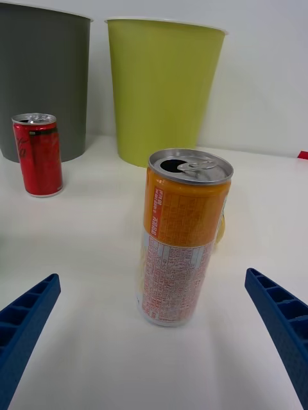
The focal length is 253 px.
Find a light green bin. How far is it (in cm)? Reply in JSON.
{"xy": [164, 90], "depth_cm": 39.5}
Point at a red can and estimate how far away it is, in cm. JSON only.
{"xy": [38, 154], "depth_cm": 32.2}
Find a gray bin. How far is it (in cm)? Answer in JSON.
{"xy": [45, 84], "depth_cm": 37.7}
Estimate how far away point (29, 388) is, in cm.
16.1
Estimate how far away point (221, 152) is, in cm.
59.2
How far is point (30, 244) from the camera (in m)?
0.274
